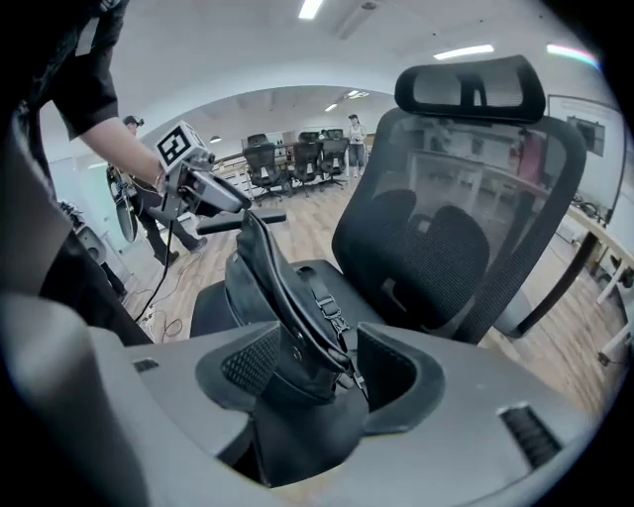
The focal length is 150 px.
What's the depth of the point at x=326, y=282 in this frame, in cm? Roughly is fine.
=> Roughly 45 cm
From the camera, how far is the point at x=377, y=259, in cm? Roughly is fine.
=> Roughly 36 cm
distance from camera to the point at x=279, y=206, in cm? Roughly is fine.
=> Roughly 239 cm
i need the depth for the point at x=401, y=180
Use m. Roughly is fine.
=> Roughly 0.32 m
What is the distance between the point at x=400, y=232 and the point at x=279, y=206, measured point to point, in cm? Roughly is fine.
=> Roughly 233 cm
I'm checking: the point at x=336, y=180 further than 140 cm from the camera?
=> Yes
